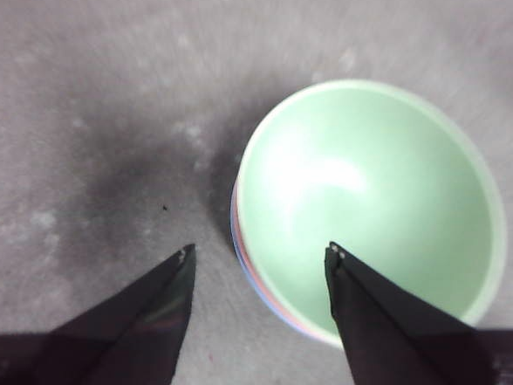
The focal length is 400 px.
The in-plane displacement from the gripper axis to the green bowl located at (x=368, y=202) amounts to 8.1 centimeters to the right and 5.3 centimeters down.
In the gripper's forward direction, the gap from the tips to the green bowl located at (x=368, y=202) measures 16.1 centimeters.
